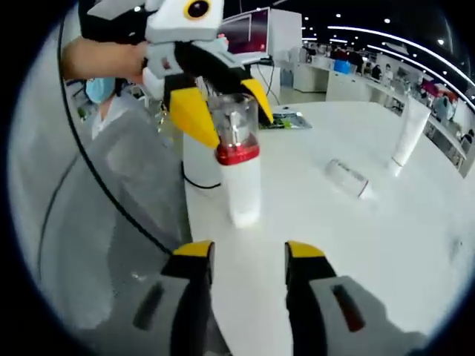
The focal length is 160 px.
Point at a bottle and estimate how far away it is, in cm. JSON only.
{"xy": [234, 110], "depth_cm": 10.6}
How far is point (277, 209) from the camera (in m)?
0.225
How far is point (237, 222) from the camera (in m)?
0.201
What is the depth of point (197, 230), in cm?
20.7
